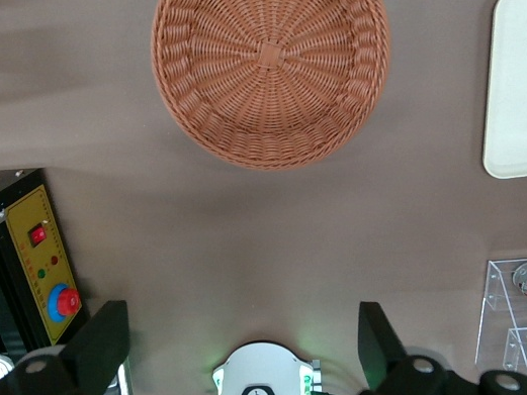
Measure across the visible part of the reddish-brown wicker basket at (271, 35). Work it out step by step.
Actual size ~ 28.8 cm
Opposite edges: (152, 52), (388, 52)
Apparent size = 388 - 152 = 236 px
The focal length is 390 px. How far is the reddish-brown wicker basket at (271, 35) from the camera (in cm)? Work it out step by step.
Depth = focal length * actual size / apparent size = 390 * 28.8 / 236 = 47.6 cm
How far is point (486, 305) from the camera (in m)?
0.680
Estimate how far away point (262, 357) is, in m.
0.679
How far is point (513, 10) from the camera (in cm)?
50.6
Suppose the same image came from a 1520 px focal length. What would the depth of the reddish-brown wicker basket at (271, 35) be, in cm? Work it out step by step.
Depth = focal length * actual size / apparent size = 1520 * 28.8 / 236 = 185.5 cm
